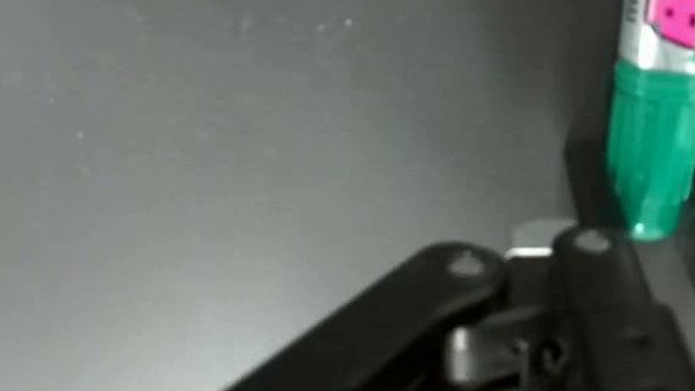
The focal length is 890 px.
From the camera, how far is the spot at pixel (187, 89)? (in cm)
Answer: 16.9 centimeters
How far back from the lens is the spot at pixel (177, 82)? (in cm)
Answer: 16.9 centimeters
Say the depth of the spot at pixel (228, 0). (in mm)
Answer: 161 millimeters
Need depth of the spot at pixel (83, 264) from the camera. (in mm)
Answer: 188 millimeters
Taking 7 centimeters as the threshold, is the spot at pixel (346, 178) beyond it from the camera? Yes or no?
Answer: yes
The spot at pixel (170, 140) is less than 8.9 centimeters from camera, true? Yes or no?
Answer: no
